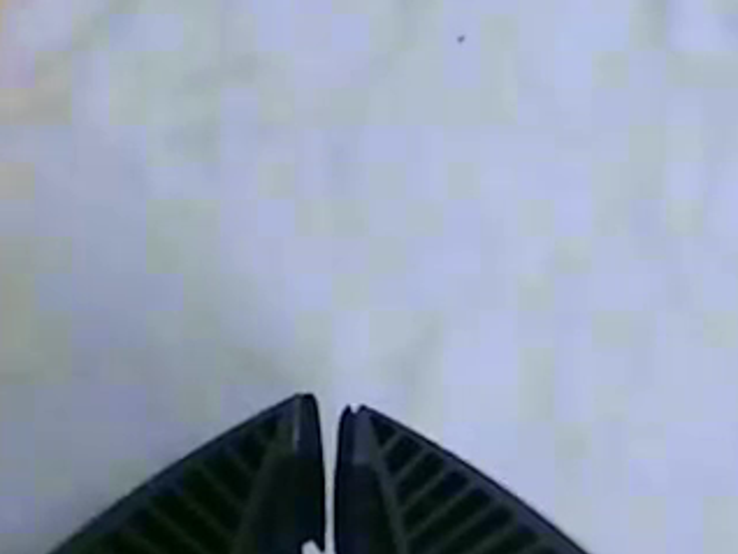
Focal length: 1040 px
the spot at [152, 511] distance from lens	11 cm
the spot at [493, 376] distance from lens	14 cm
the spot at [442, 302] distance from lens	14 cm
the spot at [223, 270] distance from lens	14 cm
the spot at [291, 35] distance from lens	14 cm
